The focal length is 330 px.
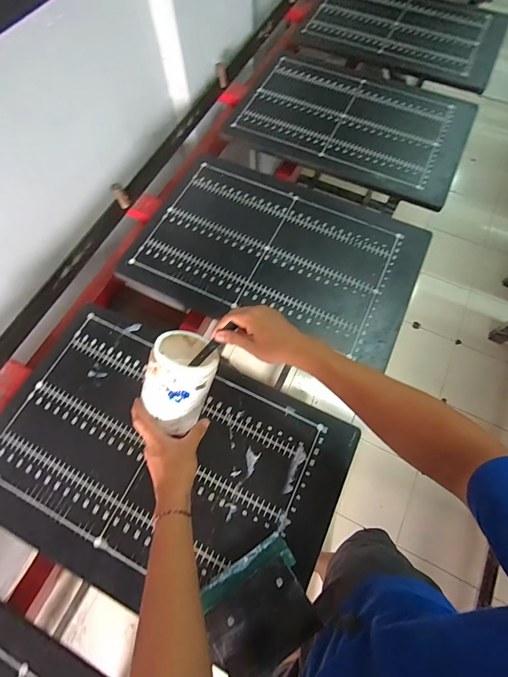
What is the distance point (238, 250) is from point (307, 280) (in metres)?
0.169

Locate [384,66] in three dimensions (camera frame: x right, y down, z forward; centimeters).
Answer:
(41.9, -87.3, 106.0)

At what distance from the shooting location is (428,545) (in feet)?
4.384

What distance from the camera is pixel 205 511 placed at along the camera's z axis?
54.4cm

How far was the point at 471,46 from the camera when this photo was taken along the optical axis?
104.3cm

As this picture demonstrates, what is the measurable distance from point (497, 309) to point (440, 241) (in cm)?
49.9

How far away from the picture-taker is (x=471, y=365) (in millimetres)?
1595

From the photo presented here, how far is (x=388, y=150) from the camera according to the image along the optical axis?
0.891 meters

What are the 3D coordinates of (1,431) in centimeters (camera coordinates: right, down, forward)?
(-45.9, 16.9, 60.1)

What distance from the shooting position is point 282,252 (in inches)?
29.16

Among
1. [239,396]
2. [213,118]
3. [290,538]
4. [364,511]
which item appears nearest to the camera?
[290,538]

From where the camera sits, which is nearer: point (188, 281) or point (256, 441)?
point (256, 441)

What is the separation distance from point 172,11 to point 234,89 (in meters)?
0.346

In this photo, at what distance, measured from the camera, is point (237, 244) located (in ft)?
2.450

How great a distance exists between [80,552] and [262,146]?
38.59 inches

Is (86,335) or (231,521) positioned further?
(86,335)

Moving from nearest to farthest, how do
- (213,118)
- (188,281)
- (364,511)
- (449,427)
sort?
1. (449,427)
2. (188,281)
3. (213,118)
4. (364,511)

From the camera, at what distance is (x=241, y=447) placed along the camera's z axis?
581 mm

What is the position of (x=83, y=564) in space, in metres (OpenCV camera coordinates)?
(-0.265, 0.352, 0.515)

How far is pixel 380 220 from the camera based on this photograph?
788 mm

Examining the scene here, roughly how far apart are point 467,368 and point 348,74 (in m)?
1.336

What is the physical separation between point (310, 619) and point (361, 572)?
0.538 ft

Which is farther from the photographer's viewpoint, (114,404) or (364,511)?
(364,511)
